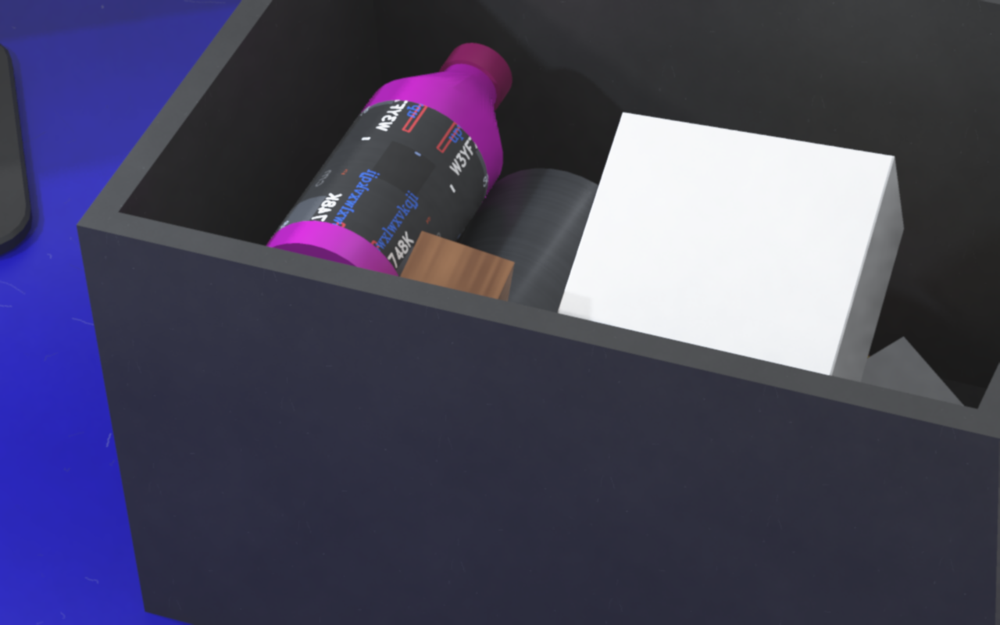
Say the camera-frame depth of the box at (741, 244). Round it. 1.6 m
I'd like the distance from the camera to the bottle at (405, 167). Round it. 1.7 m
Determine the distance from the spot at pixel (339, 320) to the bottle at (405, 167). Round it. 0.1 m
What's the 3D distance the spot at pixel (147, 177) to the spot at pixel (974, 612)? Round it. 0.4 m
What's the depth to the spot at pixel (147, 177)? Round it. 1.6 m
